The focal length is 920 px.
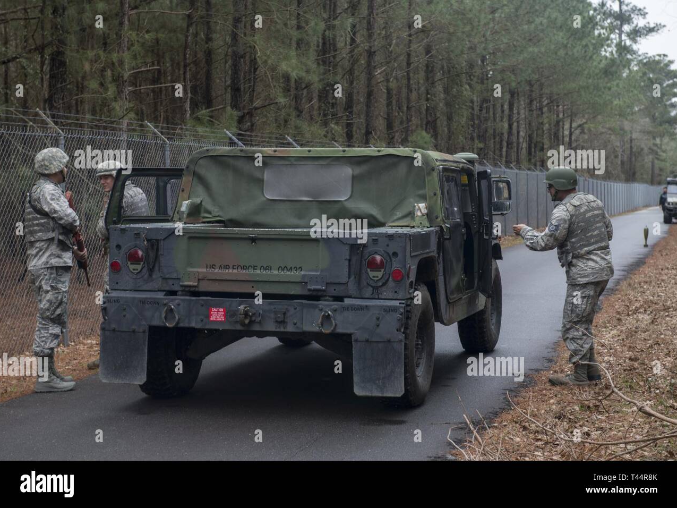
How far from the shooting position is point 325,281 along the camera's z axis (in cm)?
690

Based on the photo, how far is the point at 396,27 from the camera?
32937mm

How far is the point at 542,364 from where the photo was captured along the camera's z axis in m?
9.32

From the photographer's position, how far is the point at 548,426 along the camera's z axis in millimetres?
6632

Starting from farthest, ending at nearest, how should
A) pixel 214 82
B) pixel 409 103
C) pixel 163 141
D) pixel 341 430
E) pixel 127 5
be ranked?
pixel 409 103
pixel 214 82
pixel 127 5
pixel 163 141
pixel 341 430

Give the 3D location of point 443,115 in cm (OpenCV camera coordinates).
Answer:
(509, -673, 4484)

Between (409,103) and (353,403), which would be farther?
(409,103)

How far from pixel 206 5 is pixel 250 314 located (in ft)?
54.4

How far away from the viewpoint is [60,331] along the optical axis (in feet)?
27.5

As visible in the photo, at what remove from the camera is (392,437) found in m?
6.54

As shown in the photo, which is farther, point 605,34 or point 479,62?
point 605,34

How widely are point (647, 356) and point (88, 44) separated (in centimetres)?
1308

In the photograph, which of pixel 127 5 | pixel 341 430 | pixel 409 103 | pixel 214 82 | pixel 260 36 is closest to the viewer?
pixel 341 430

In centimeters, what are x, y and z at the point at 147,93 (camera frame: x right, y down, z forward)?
(-517, -434, 2499)

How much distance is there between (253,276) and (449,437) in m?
1.90

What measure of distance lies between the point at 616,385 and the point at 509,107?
150 ft

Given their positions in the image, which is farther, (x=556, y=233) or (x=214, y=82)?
(x=214, y=82)

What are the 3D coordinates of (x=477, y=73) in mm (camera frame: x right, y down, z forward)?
(5683, -7414, 37780)

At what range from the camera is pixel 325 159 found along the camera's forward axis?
8.46 metres

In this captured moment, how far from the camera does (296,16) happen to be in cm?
2428

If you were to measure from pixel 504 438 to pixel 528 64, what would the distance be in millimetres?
37091

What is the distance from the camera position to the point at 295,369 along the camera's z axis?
9133 millimetres

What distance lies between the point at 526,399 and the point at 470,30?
2681 cm
